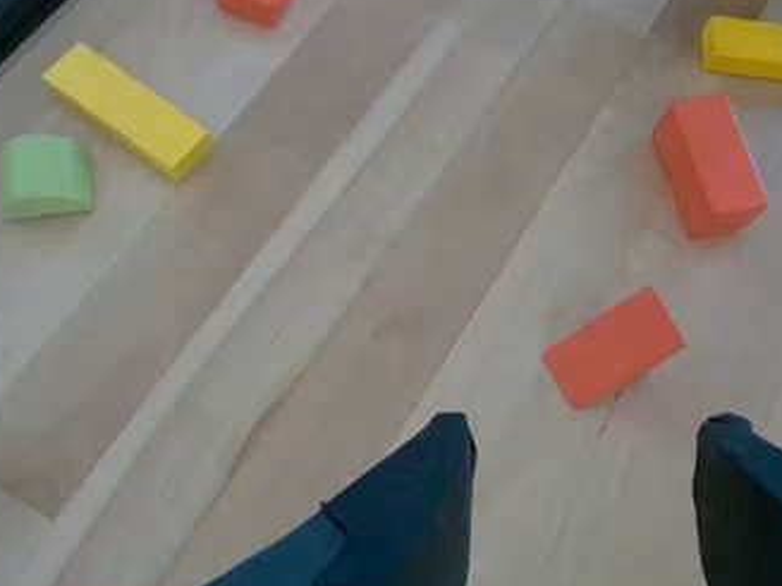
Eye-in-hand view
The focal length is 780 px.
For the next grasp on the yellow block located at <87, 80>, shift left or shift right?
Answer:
left
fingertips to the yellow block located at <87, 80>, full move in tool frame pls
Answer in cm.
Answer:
left: 19.4 cm, then up: 4.1 cm, then forward: 25.4 cm
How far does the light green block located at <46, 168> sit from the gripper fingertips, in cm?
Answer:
30.1 cm
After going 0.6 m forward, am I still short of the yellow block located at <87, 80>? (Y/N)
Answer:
N
